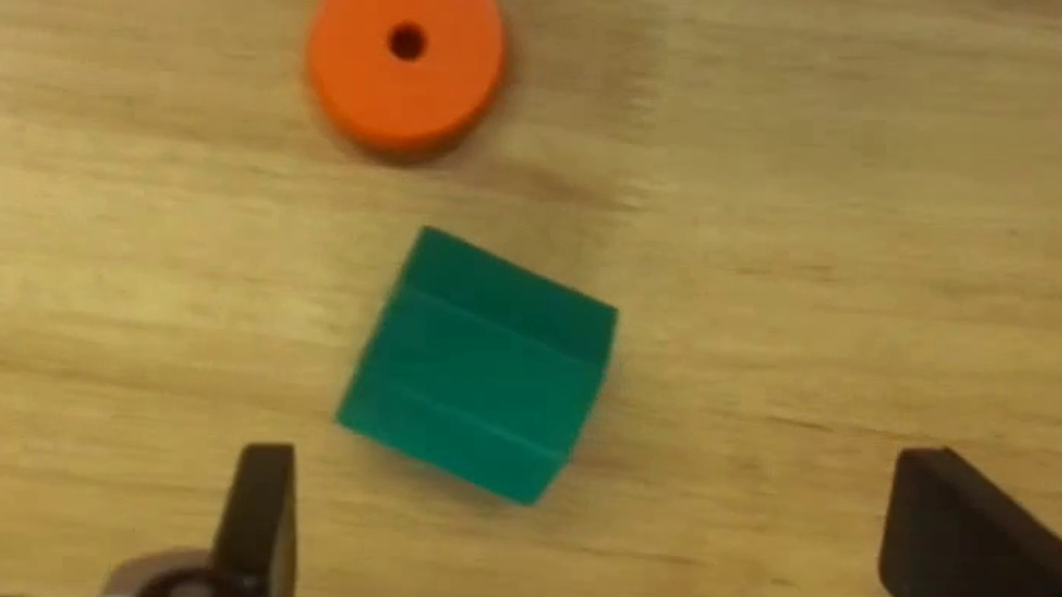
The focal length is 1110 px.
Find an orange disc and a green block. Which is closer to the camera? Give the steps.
Orange disc: pixel (408, 34), depth ≈ 20.8 cm
Green block: pixel (481, 370), depth ≈ 18.5 cm
Depths: 18.5 < 20.8
Closer to the camera: green block
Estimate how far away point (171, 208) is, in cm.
21.6
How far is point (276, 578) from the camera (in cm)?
13.0
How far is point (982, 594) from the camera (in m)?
0.14
